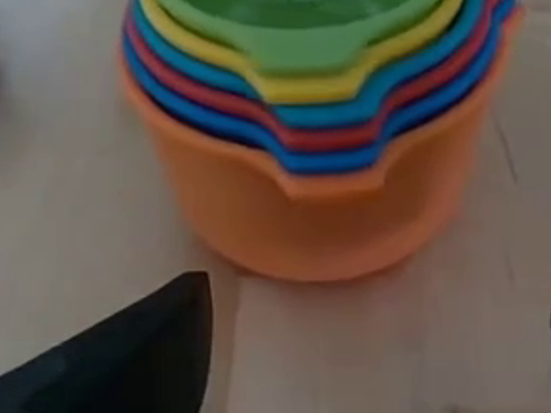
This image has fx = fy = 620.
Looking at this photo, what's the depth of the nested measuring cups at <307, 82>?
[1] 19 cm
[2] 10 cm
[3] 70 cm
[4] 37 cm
2
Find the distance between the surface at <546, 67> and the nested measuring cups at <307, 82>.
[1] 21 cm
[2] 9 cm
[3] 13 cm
3
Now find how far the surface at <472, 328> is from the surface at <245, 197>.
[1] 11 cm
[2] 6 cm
2
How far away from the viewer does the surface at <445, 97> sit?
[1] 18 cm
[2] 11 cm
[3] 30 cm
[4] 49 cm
2
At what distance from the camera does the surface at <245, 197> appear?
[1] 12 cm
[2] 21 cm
1
